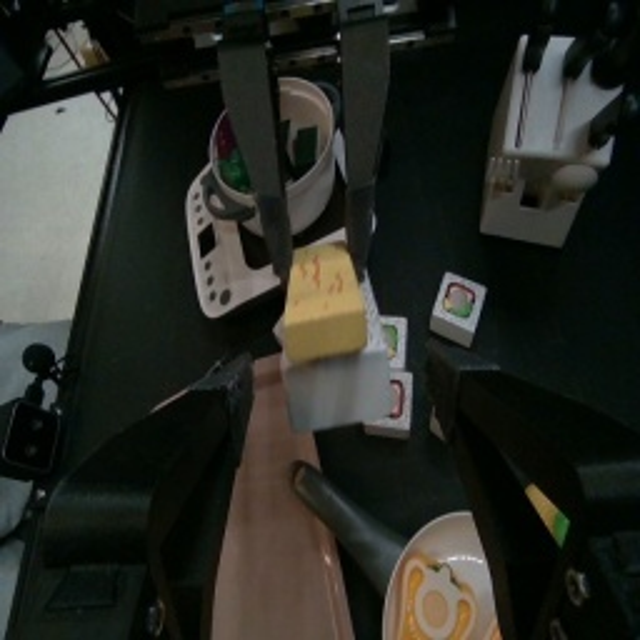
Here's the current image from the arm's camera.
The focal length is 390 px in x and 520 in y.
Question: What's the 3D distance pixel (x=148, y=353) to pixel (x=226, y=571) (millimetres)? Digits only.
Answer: 179

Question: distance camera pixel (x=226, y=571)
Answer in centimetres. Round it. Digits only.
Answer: 29

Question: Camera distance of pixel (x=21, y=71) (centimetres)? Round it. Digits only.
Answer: 61

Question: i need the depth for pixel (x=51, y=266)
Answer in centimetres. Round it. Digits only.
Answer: 138

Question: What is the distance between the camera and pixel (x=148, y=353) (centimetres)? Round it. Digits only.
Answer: 39

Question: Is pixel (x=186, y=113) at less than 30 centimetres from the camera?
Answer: nope

